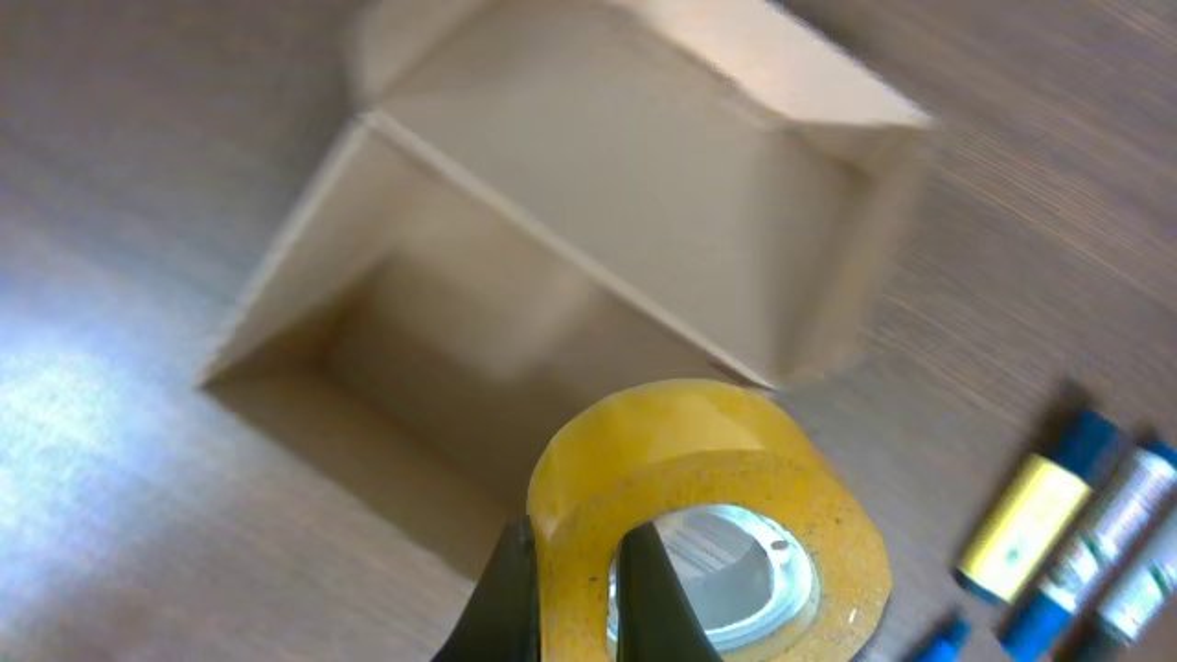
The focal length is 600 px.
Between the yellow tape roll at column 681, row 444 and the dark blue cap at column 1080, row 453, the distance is thirty-four centimetres.
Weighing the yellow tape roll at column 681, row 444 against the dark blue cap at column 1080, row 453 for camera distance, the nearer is the yellow tape roll.
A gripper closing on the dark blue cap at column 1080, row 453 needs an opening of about two centimetres.
